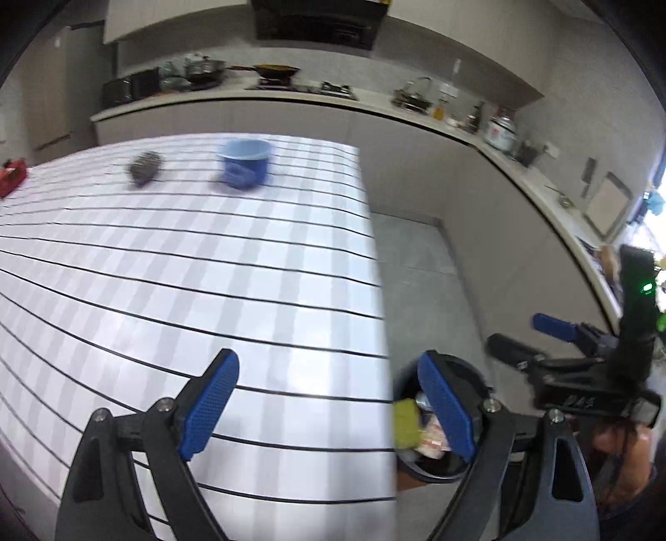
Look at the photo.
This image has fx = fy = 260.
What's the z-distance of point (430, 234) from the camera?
Roughly 74.7 inches.
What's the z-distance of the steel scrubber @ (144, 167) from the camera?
Roughly 11.3 inches.
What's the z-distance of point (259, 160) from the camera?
Roughly 11.6 inches.
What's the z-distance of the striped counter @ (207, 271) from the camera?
Roughly 8.8 inches.
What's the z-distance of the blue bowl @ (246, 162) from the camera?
Roughly 11.5 inches.
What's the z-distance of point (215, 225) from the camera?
Roughly 10.4 inches.
